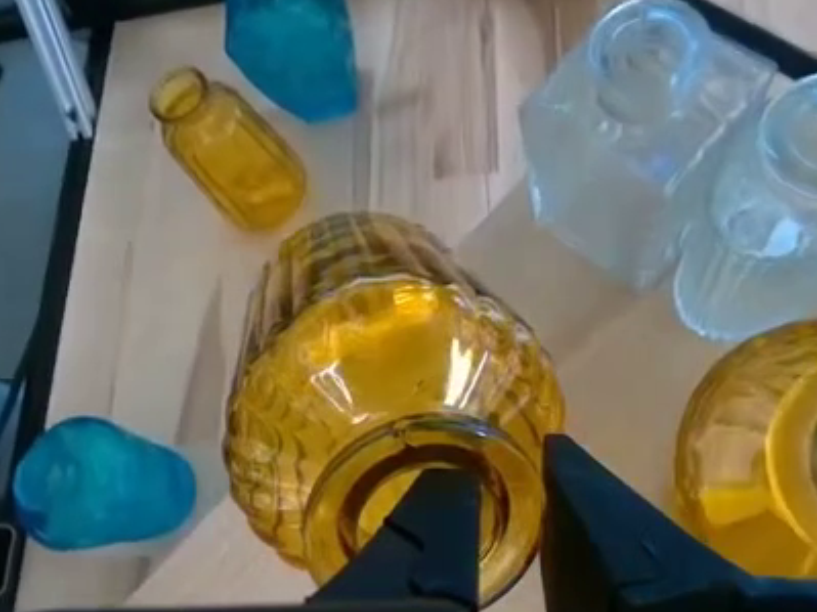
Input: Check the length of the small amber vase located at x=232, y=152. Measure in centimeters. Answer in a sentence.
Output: It measures roughly 11.4 centimeters.
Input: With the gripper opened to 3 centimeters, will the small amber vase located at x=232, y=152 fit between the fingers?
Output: no
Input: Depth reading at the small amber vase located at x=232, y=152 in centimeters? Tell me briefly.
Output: Roughly 39.6 centimeters from the viewpoint.
